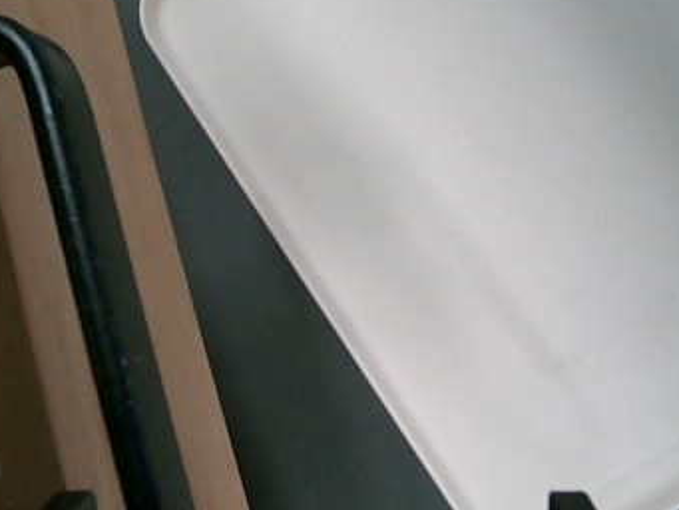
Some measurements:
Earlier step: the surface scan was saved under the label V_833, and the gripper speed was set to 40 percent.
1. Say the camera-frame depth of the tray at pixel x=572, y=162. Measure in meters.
about 0.374 m
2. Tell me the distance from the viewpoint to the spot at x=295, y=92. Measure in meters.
about 0.415 m
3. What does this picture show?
A close view from above of a pale, round-cornered tray-like object on a dark grey surface, beside light brown wood and a curved black bar.
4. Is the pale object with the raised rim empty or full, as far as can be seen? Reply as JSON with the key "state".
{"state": "empty"}
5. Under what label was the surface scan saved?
V_833
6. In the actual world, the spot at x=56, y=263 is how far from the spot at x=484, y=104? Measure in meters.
about 0.251 m
